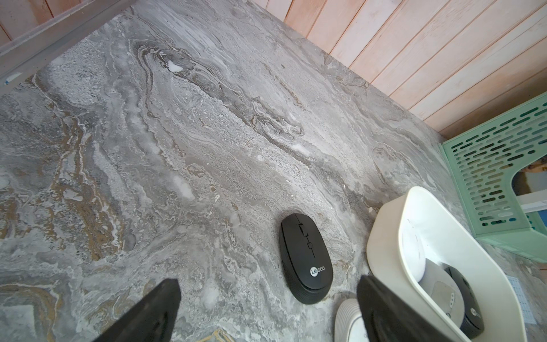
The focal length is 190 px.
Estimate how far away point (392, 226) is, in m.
0.251
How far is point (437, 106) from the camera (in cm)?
52.9
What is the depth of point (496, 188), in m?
0.422
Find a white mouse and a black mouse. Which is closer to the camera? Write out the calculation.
White mouse: at (411, 241), depth ≈ 28.7 cm
Black mouse: at (304, 253), depth ≈ 21.7 cm
Compare the depths: 21.7 < 28.7
Closer to the camera: black mouse
